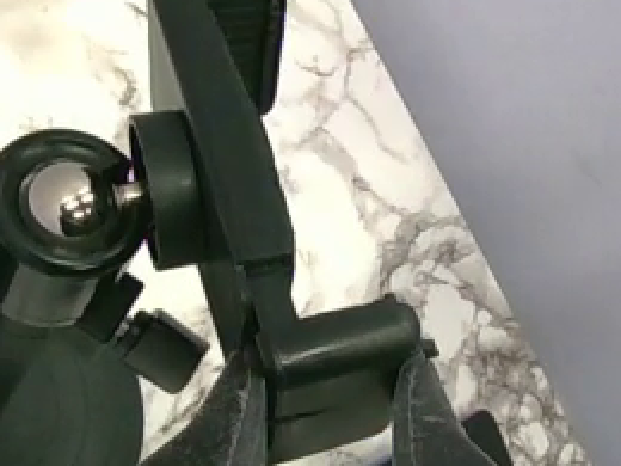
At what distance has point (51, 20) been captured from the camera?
1.377ft

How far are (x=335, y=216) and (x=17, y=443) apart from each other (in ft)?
0.783

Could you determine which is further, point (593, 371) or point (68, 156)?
point (593, 371)

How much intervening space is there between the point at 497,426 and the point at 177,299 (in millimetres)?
215

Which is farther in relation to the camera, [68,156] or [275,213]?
[68,156]

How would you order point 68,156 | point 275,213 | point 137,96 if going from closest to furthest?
1. point 275,213
2. point 68,156
3. point 137,96

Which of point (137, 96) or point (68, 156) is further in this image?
point (137, 96)

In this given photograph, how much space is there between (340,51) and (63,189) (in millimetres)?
424

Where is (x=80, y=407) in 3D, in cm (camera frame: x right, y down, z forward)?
(-8.0, 6.1, 33.0)

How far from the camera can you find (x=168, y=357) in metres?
0.195

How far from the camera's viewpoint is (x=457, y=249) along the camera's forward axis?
58.1 cm

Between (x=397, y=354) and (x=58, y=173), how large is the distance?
0.070 metres

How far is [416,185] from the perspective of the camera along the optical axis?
0.576 meters

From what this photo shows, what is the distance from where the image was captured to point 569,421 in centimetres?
63.0

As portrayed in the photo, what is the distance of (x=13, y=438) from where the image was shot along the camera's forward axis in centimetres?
31.0

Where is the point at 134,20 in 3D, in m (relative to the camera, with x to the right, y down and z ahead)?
(-0.083, -0.101, 0.458)

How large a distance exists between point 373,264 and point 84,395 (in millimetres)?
219

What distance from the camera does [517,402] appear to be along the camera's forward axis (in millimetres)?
563

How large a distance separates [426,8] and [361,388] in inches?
20.13

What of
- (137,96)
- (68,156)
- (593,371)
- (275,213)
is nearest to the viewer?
(275,213)

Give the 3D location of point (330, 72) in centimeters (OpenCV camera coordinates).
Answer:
(1.3, -9.4, 55.6)

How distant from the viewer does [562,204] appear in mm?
594

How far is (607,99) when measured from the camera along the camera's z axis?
561 mm
